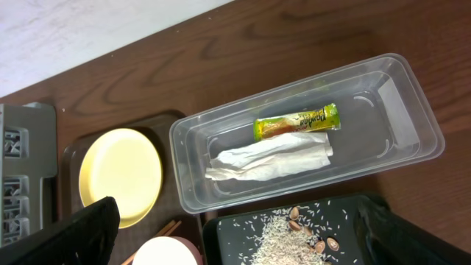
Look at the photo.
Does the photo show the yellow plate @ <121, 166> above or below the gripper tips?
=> above
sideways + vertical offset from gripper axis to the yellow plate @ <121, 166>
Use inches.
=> left: 8.8, down: 7.4
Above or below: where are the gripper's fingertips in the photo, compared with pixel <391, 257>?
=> above
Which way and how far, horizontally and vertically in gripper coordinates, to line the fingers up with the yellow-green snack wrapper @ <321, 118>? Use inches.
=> right: 5.2, down: 2.4
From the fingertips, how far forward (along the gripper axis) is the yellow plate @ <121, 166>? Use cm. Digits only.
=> 32.7
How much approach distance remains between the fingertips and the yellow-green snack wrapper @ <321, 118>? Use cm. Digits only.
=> 26.7
